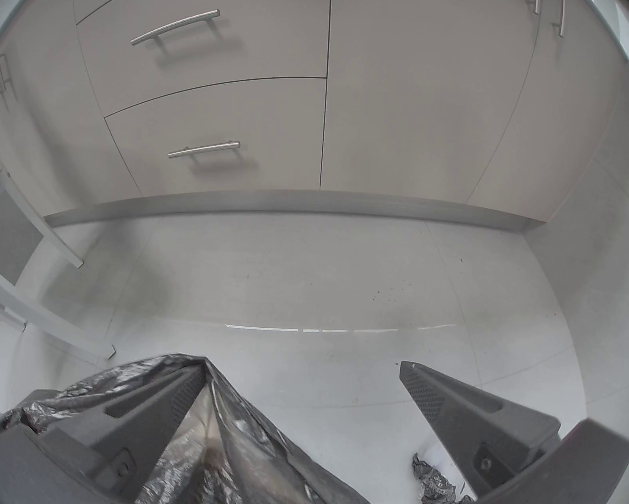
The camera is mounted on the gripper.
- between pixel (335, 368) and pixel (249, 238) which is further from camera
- I think pixel (249, 238).
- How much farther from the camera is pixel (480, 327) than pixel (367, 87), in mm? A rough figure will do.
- Something like 91mm.
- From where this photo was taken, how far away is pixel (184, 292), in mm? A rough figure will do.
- Depth: 389mm.
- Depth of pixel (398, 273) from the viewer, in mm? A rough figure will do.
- The camera is 451mm from pixel (398, 273).
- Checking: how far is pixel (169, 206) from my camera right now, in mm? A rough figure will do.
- The depth is 526mm.
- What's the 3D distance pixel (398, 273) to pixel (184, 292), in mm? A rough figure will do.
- About 480mm, straight-line.
